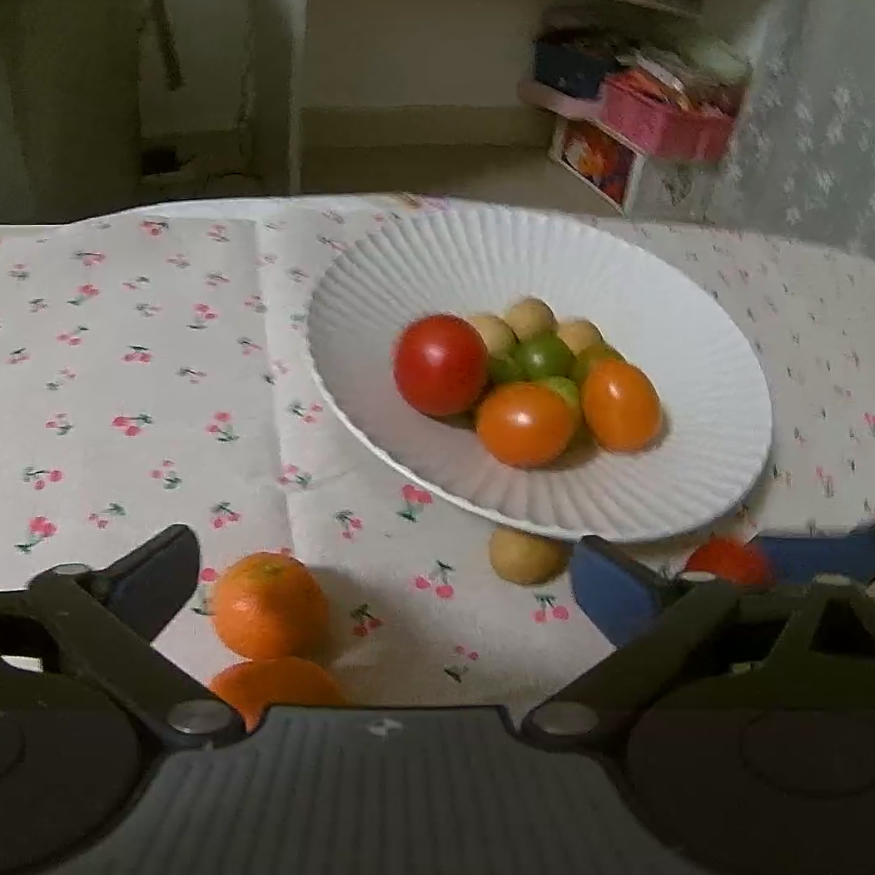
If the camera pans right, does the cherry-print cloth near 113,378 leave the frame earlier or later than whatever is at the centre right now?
earlier

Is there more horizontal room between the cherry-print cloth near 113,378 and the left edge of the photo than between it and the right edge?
no

